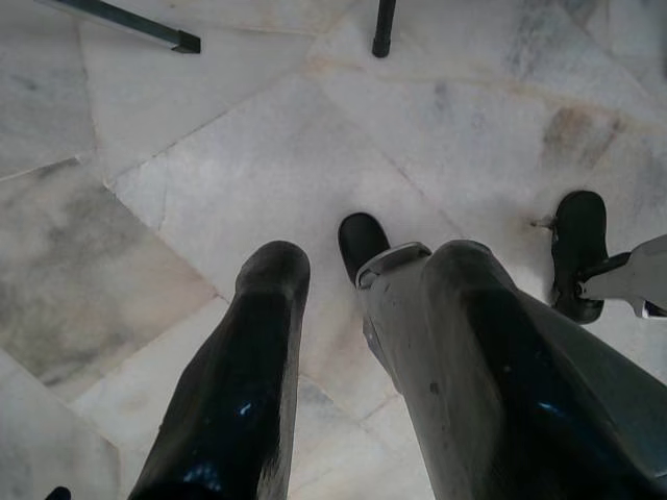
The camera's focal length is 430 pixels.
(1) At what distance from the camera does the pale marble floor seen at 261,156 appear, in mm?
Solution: approximately 586mm
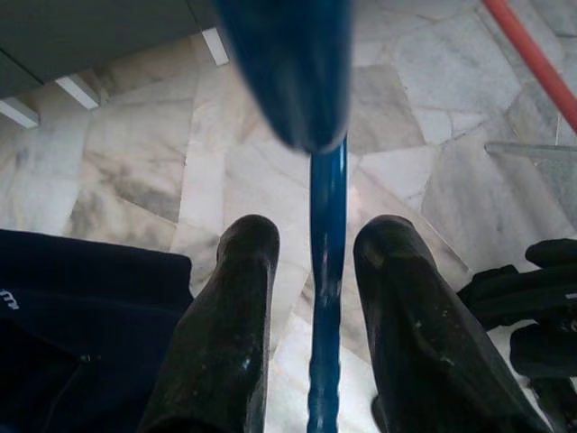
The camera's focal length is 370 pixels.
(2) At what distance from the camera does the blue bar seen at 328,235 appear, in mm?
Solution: approximately 98mm
